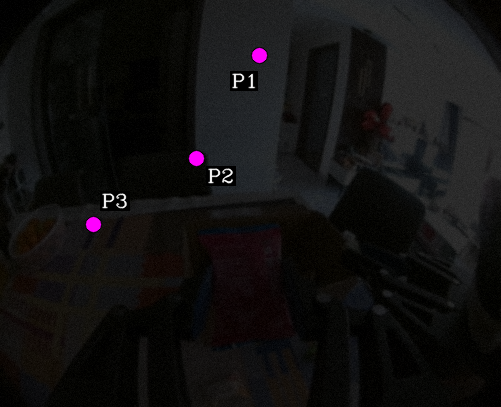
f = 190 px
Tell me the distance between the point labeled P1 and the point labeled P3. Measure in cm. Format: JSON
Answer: {"value_cm": 129.3}
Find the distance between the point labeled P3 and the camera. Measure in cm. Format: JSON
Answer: {"value_cm": 45.5}
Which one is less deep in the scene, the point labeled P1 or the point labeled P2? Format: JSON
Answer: {"value": "point labeled P2"}
